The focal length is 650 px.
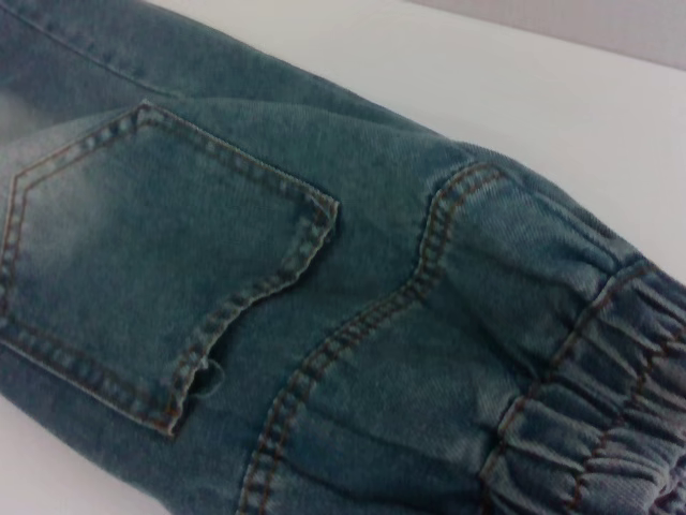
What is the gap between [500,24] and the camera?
0.353m

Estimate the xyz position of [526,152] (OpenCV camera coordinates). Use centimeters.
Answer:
(8.2, -4.9, 30.2)

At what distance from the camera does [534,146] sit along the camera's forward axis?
0.304 m

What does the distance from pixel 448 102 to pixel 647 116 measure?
9.2cm

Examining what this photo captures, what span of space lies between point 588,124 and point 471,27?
93 mm

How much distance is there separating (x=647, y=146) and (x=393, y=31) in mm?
151

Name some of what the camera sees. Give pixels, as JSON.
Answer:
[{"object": "shorts", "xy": [269, 278]}, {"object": "ruched waist", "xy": [599, 408]}]

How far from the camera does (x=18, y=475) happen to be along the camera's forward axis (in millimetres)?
257

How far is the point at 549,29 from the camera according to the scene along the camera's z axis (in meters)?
0.343

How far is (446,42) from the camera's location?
35.2 cm

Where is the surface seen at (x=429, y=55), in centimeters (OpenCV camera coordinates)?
(4.2, -10.9, 34.9)

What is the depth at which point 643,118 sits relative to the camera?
301 millimetres

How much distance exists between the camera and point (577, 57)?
33.0 centimetres

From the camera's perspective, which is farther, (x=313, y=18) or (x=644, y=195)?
(x=313, y=18)

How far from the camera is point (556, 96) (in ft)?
1.043

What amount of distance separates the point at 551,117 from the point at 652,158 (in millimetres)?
49
